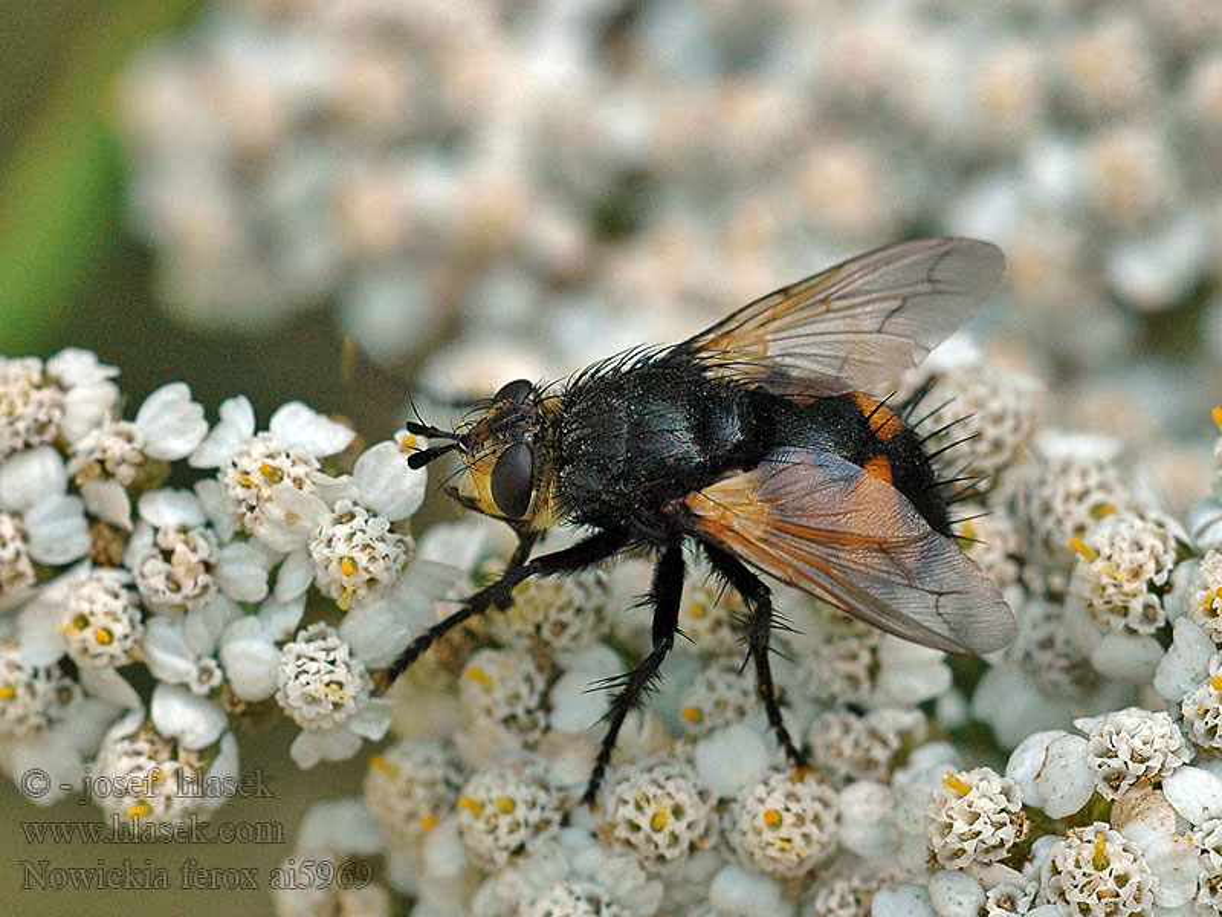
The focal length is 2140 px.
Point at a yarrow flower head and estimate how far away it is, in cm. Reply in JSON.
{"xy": [272, 466], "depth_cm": 5.7}
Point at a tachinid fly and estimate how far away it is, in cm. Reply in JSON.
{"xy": [747, 468], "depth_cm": 5.6}
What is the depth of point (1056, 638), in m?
0.060
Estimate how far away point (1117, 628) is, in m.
0.057
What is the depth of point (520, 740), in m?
0.060
